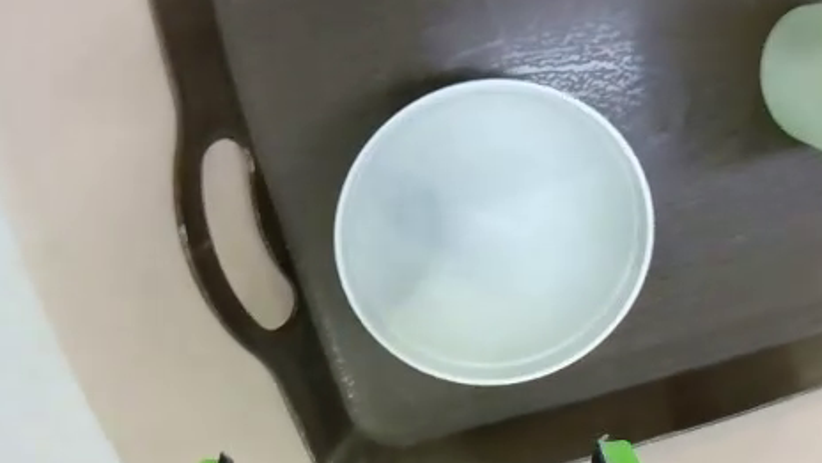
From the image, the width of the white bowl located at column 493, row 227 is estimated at 11.5 centimeters.
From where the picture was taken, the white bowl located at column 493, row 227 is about 26.7 centimeters away.
